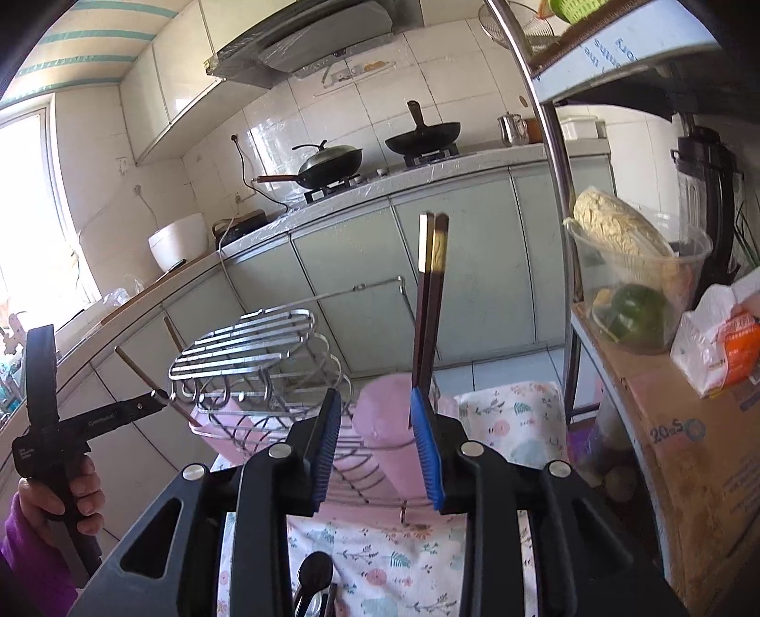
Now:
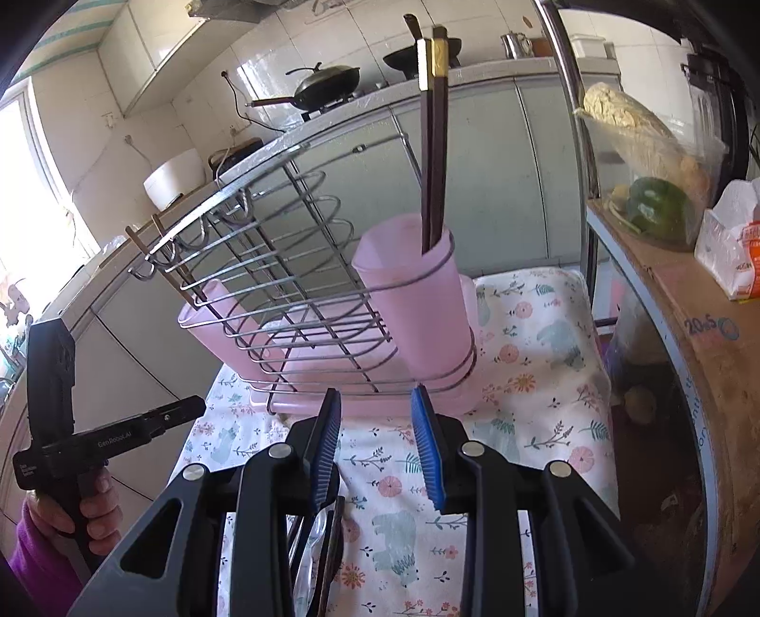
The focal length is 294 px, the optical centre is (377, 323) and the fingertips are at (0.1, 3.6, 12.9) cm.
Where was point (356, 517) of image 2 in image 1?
[347, 600]
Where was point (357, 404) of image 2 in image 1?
[349, 510]
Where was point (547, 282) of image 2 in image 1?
[526, 401]
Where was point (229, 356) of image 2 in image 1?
[227, 452]
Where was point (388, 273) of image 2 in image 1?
[382, 438]
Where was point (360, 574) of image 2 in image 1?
out of view
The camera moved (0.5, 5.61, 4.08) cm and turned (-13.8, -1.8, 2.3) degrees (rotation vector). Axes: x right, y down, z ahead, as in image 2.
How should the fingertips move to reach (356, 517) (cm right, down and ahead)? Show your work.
Same point in image 1: (347, 600)
Lens distortion: too large to triangulate
Depth ≈ 20.9 cm
Right of the camera ≈ -1.8 cm
Down from the camera ≈ 16.5 cm
Offset = (right, down, depth) - fingertips = (-1.8, 16.5, 20.9) - (0.1, 3.6, 12.9) = (-1.9, 12.9, 8.0) cm
Between the fingers? no
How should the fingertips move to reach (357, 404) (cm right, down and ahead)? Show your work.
Same point in image 1: (349, 510)
Lens distortion: too large to triangulate
Depth ≈ 26.3 cm
Right of the camera ≈ -1.8 cm
Down from the camera ≈ 7.5 cm
Offset = (right, down, depth) - fingertips = (-1.8, 7.5, 26.3) - (0.1, 3.6, 12.9) = (-1.9, 3.9, 13.4) cm
Between the fingers? no
